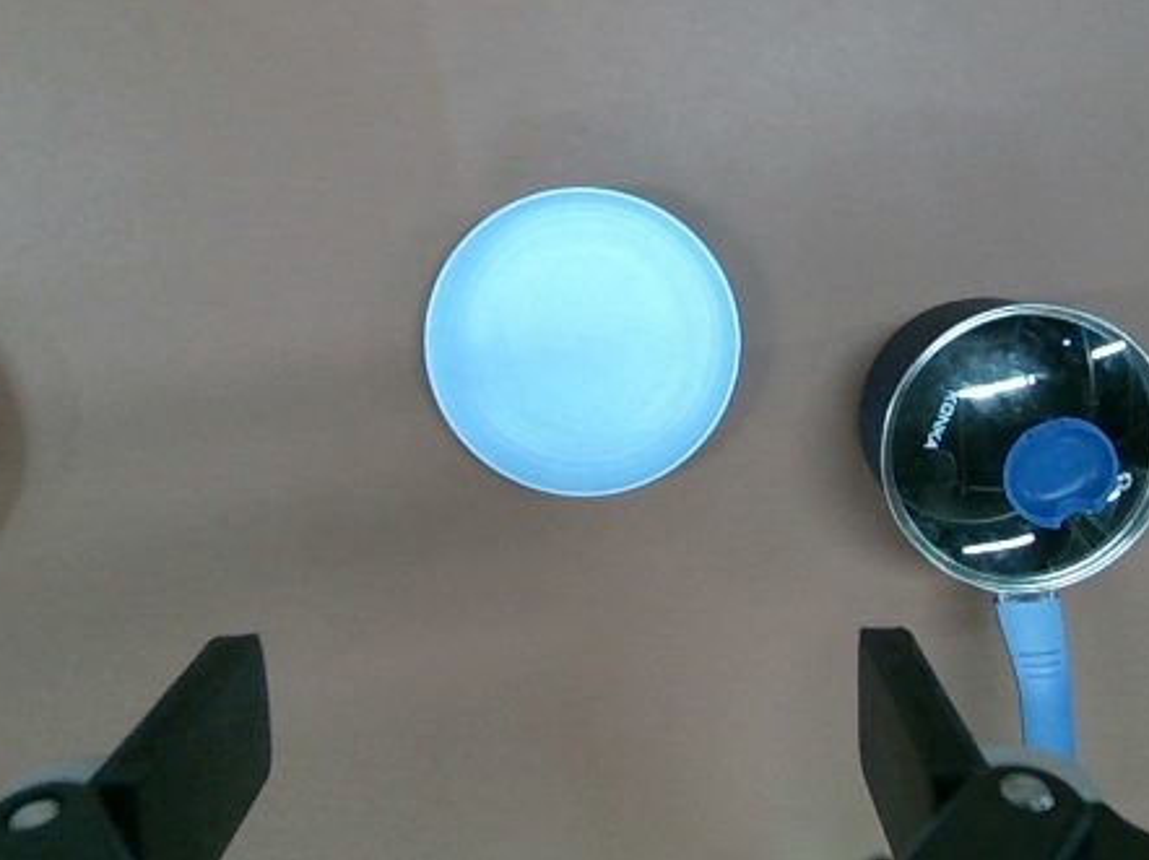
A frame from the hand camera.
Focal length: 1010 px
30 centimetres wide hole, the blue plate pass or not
Yes
